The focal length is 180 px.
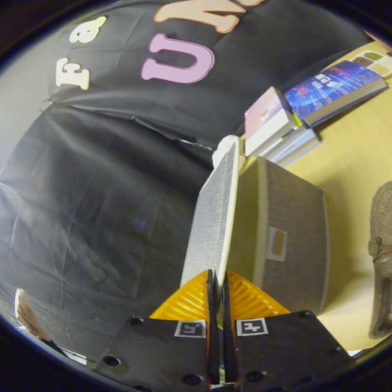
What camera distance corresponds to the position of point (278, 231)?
0.181 meters

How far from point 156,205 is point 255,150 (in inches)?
22.81

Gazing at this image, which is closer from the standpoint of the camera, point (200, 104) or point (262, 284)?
point (262, 284)

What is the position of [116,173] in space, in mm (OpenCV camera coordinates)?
(-404, -133, 840)

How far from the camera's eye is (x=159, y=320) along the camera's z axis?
63 millimetres

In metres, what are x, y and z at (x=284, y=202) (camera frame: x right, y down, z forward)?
(0.109, 0.008, 0.204)

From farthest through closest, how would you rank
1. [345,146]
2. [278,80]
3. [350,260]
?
[278,80]
[345,146]
[350,260]

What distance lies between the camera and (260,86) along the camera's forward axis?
57.8cm

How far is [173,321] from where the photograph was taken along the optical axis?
0.062 metres

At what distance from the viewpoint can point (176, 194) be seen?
35.00 inches

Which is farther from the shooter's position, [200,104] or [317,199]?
[200,104]

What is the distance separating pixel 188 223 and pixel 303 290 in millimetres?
715

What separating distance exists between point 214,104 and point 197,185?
484 millimetres

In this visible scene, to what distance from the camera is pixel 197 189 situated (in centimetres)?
93.9

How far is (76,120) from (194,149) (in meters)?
0.822

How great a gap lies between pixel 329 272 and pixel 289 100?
1.546 feet

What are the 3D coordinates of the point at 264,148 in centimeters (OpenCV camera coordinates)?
(16.4, -13.6, 40.0)

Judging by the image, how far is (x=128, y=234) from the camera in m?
0.774

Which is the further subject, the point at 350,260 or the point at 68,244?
the point at 68,244

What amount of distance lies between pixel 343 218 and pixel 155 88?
3.042 feet

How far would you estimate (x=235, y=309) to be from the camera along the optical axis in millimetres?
78

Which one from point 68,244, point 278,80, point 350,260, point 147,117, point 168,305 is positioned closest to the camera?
point 168,305

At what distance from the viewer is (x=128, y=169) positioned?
86.0cm
